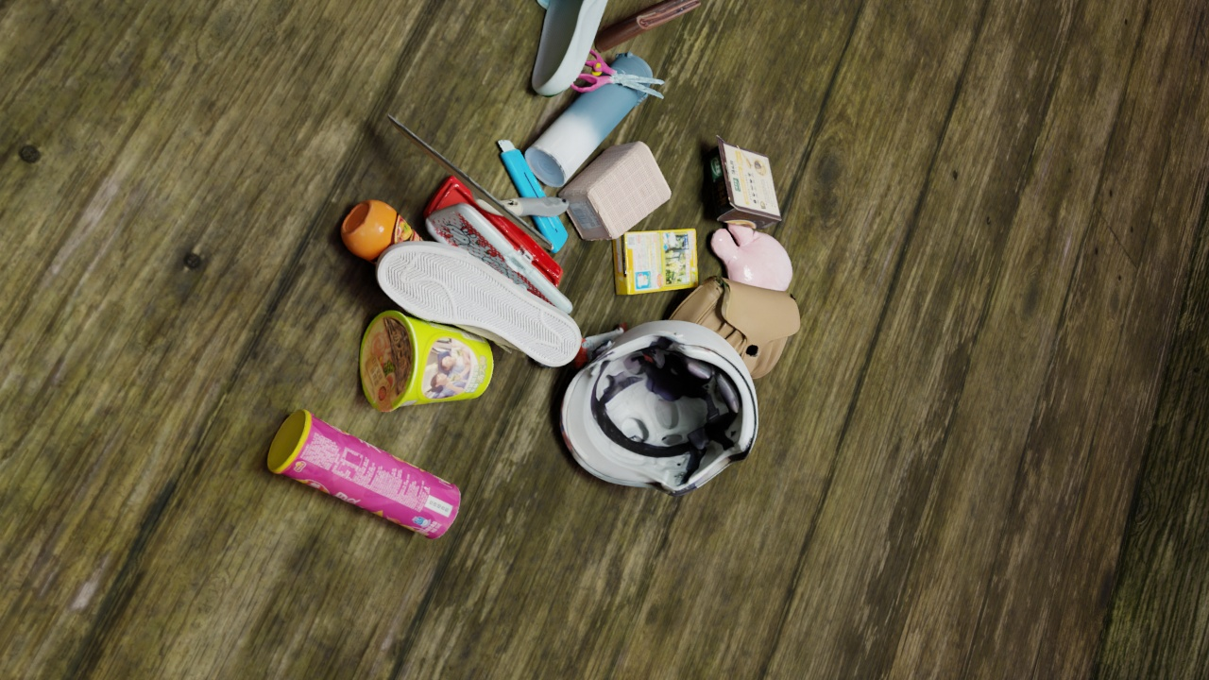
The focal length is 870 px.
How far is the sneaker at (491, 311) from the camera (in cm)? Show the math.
Opposite edges: (377, 261), (581, 339)
True size across the view ≈ 24.8 cm
Size in pixels = √((581 − 377)² + (339 − 261)²) = 218 px
Distance = focal length × true size / size in pixels = 870 × 24.8 / 218 = 99.0 cm
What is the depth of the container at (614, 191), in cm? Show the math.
Opposite edges: (572, 222), (656, 161)
True size across the view ≈ 13.8 cm
Size in pixels = √((656 − 572)² + (222 − 161)²) = 104 px
Distance = focal length × true size / size in pixels = 870 × 13.8 / 104 = 115.4 cm
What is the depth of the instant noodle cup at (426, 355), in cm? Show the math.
Opposite edges: (358, 361), (493, 361)
True size across the view ≈ 15.4 cm
Size in pixels = 493 − 358 = 135 px
Distance = focal length × true size / size in pixels = 870 × 15.4 / 135 = 99.2 cm
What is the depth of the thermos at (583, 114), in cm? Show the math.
Opposite edges: (645, 61), (536, 177)
True size across the view ≈ 21.0 cm
Size in pixels = √((645 − 536)² + (177 − 61)²) = 159 px
Distance = focal length × true size / size in pixels = 870 × 21.0 / 159 = 114.9 cm
